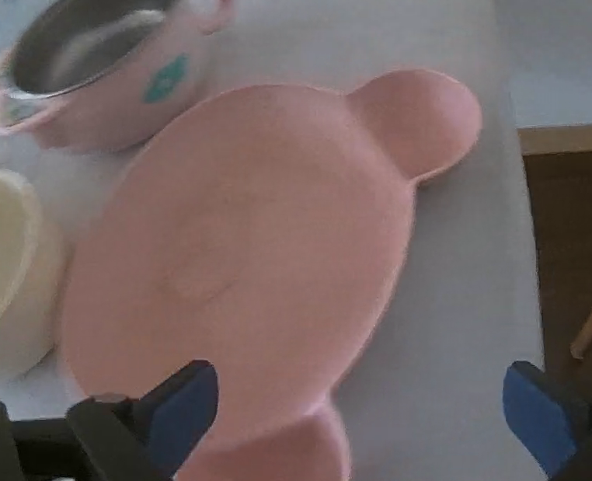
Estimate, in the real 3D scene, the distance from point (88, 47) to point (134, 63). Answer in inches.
4
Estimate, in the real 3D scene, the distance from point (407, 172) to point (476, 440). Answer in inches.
5
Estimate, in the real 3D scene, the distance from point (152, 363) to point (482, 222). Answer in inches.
7
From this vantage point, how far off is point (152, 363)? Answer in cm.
26
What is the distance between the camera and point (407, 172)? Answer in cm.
26
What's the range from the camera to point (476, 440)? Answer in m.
0.22
